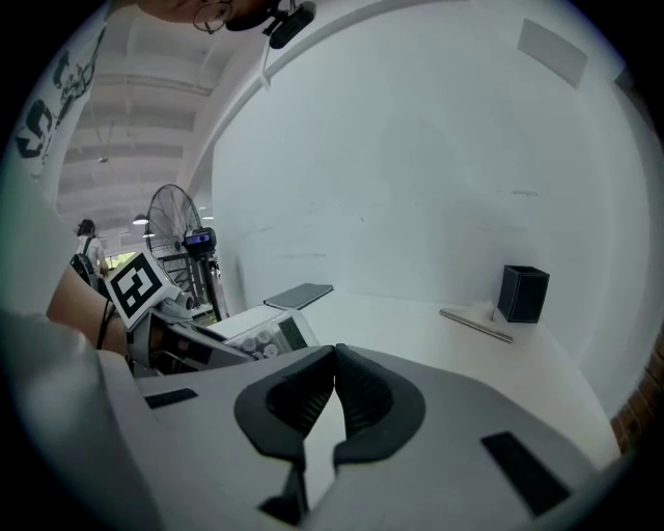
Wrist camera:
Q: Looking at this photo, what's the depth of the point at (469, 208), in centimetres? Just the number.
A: 32.9
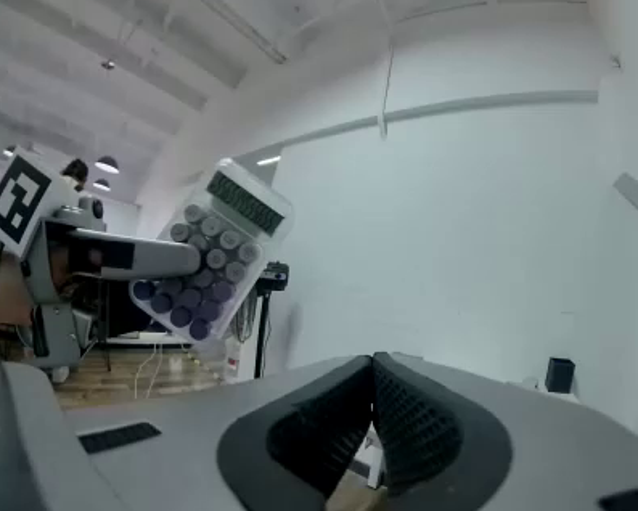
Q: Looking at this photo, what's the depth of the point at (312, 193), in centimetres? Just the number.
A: 187.4
